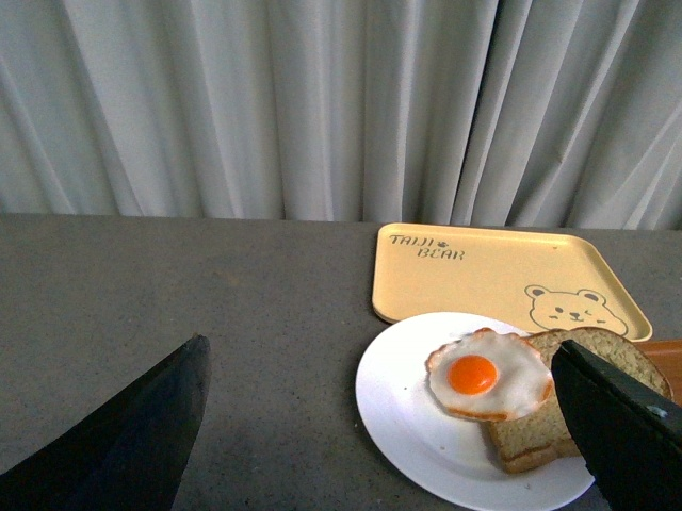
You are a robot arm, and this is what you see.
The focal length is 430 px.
Prompt: What depth does the camera see the surface at 680,144 at?
A. 24 inches
B. 16 inches
C. 56 inches
D. 36 inches
Response: A

Prompt: What depth would a depth sensor at the camera report for the surface at 304,165?
A. 40 inches
B. 25 inches
C. 63 inches
D. 16 inches
Response: B

Prompt: depth check: the surface at 168,171 beyond the surface at 278,38?
A. No
B. Yes
Response: B

